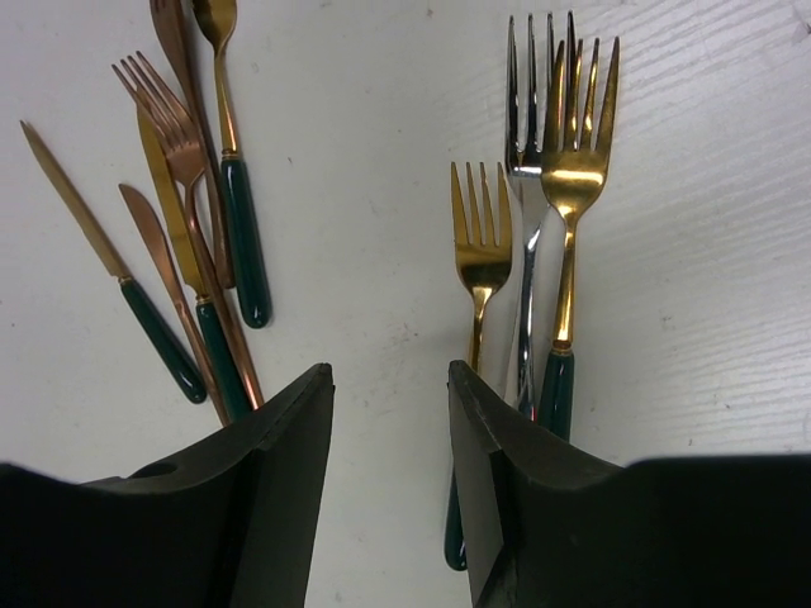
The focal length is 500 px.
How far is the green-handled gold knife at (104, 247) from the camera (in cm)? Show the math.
Real size ≈ 19.7 cm
Opposite edges: (26, 123), (202, 401)
Size in the image = √((202 − 26)² + (401 − 123)²) = 329 px
Depth = focal length × real size / size in the image = 500 × 19.7 / 329 = 29.9 cm
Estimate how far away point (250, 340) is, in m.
0.27
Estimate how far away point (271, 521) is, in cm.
8.1
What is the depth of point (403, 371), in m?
0.24
